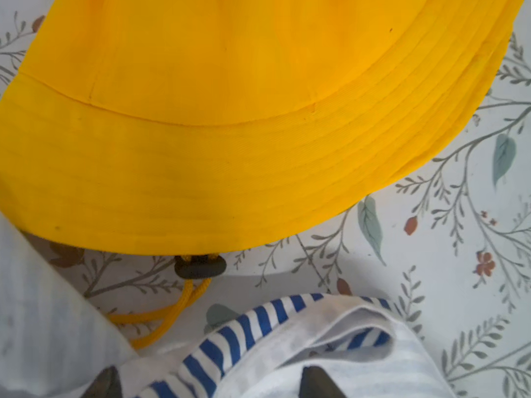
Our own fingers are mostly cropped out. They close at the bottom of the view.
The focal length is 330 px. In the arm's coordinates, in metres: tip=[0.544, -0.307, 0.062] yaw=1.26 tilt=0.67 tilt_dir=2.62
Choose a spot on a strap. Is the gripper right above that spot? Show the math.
Strap: at (216, 355)
Going straight down, the gripper lands at: (211, 357)
Gap right in the image ≈ 0.002 m
Gap up in the image ≈ 0.000 m
Image right, in the arm's axes = (cos(yaw), sin(yaw)) = (cos(1.26), sin(1.26)) = (0.306, 0.952)
Image up, in the arm's axes = (-sin(yaw), cos(yaw)) = (-0.952, 0.306)
Move = gap right × image right + gap up × image up = 0.002 × (0.306, 0.952) + 0.000 × (-0.952, 0.306) = (0.001, 0.002) m
Target = tip + move = (0.544, -0.307) + (0.001, 0.002) = (0.545, -0.305) m
Length of the move = √(0.001² + 0.002²) = 0.002 m
Lined up (within 0.02 m)? 0.002 < 0.02, so yes
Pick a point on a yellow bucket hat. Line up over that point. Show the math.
Yellow bucket hat: at (257, 85)
Going straight down, the gripper lands at: (211, 357)
Gap right in the image ≈ 0.019 m
Gap up in the image ≈ 0.103 m
Image right, in the arm's axes = (cos(yaw), sin(yaw)) = (cos(1.26), sin(1.26)) = (0.306, 0.952)
Image up, in the arm's axes = (-sin(yaw), cos(yaw)) = (-0.952, 0.306)
Move = gap right × image right + gap up × image up = 0.019 × (0.306, 0.952) + 0.103 × (-0.952, 0.306) = (-0.092, 0.050) m
Target = tip + move = (0.544, -0.307) + (-0.092, 0.050) = (0.452, -0.257) m
Length of the move = √((-0.092)² + 0.050²) = 0.105 m
Lined up already (within 0.02 m)? 0.105 ≥ 0.02, so no
